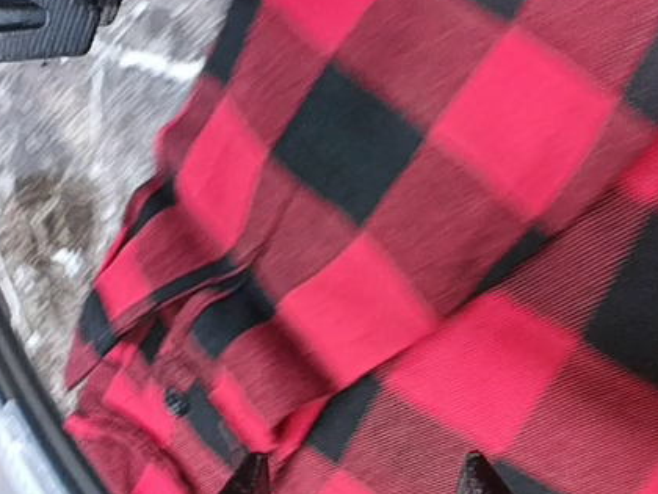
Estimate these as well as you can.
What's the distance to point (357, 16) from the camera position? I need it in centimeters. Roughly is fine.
16 cm, roughly.
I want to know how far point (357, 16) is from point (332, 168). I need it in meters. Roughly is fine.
Just about 0.05 m.
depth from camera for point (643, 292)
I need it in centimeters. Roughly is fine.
12 cm, roughly.
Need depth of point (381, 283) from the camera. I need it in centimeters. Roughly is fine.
Roughly 16 cm from the viewpoint.
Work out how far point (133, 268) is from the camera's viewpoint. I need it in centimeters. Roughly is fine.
Maybe 19 cm.
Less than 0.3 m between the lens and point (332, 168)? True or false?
True
